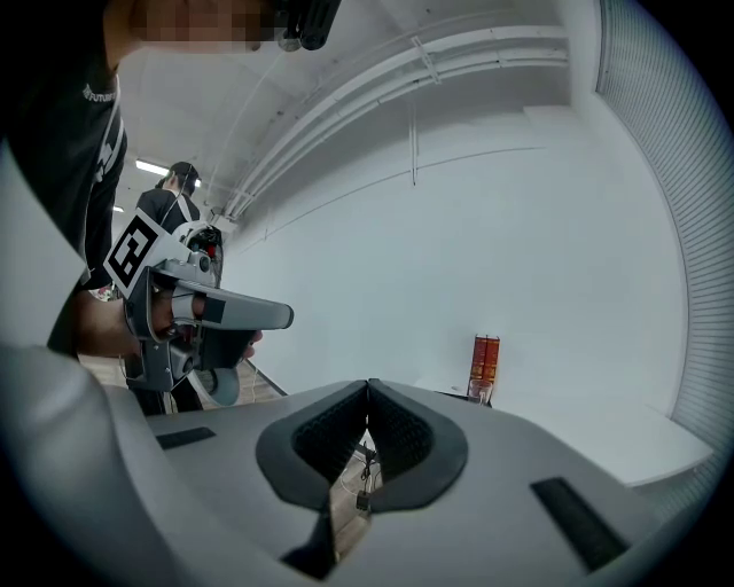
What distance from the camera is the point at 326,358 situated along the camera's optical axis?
1366 mm

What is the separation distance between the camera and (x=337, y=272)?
139.1 cm

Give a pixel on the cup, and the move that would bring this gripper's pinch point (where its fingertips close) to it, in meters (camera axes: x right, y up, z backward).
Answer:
(479, 392), offset (0.414, -0.309, -0.408)

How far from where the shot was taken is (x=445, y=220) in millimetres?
929

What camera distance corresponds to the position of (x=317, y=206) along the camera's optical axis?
170.1 centimetres

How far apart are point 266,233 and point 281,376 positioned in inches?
83.17

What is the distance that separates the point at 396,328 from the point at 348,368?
50.4 cm

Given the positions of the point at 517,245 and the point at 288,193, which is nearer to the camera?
the point at 517,245

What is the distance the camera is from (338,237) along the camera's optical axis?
4.700ft

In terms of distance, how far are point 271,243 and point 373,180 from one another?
5.776 feet

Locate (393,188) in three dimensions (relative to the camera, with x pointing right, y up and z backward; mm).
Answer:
(193, 773, -1160)

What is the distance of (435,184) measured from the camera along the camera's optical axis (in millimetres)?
979

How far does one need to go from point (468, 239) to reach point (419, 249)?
11.41 inches

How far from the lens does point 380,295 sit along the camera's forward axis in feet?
3.724

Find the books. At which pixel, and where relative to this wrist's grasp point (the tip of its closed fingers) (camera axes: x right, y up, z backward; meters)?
(484, 361), offset (0.486, -0.229, -0.500)

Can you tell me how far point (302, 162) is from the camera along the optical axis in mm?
2140

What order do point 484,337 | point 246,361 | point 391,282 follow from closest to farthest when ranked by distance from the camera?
1. point 484,337
2. point 391,282
3. point 246,361

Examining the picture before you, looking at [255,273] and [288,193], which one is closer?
[288,193]

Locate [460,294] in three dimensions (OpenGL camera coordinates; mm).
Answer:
(488, -5, -850)
